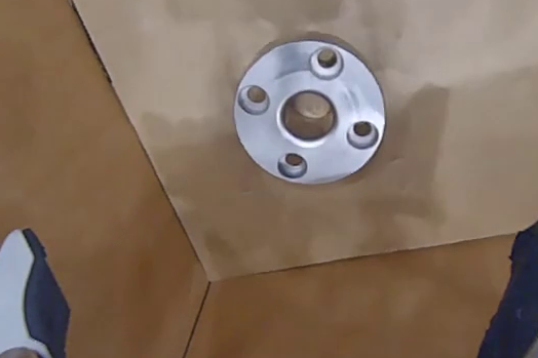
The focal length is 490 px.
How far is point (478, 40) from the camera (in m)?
0.18
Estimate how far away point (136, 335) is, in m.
0.19
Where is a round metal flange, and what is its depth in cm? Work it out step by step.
Position in the image: (311, 108)
Edge pixels: (234, 111), (385, 111)
Size in the image = 385 - 234 = 151 px
Actual size ≈ 5.5 cm
Distance from the camera = focal length · actual size / size in the image = 490 · 5.5 / 151 = 17.8 cm
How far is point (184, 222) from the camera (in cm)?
24.1
